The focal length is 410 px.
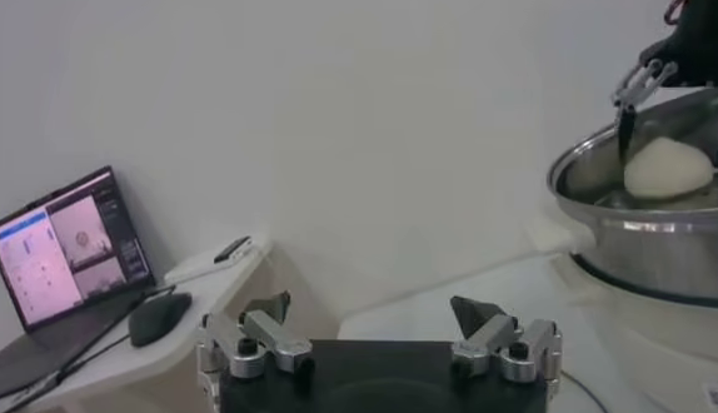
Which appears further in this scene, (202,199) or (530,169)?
(202,199)

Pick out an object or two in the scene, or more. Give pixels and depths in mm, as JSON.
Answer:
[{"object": "laptop", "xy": [60, 263], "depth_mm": 835}, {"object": "side desk", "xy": [192, 297], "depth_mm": 642}]

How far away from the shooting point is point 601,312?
0.40m

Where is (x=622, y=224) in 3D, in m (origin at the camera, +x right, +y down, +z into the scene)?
(0.195, 0.013, 0.304)

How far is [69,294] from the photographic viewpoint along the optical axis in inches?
33.08

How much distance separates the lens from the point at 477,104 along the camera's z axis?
654 millimetres

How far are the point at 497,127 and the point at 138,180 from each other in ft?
2.21

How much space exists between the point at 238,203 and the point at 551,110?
563 millimetres

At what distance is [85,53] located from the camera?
738mm

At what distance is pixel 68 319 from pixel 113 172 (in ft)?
1.04

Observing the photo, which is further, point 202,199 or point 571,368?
point 202,199

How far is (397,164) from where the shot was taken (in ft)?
2.31

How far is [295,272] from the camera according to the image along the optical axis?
0.80 meters

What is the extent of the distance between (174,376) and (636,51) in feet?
3.45

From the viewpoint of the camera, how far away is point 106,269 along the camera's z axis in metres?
0.81

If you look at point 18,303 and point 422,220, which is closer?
point 422,220

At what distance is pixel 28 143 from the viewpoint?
31.95 inches

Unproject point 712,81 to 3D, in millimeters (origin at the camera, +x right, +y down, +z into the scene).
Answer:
(313, -110, 362)
